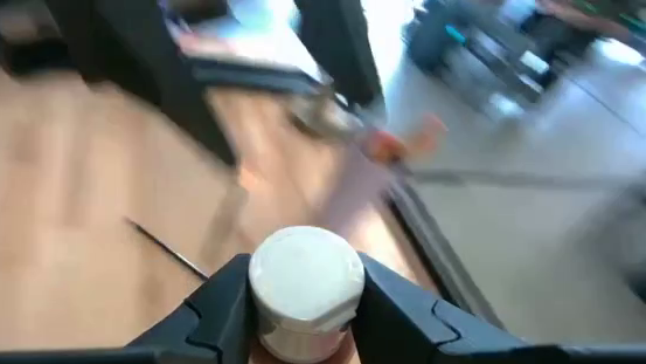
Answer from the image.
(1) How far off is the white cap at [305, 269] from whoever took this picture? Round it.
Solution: approximately 9 centimeters
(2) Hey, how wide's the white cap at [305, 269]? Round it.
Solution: approximately 3 centimeters
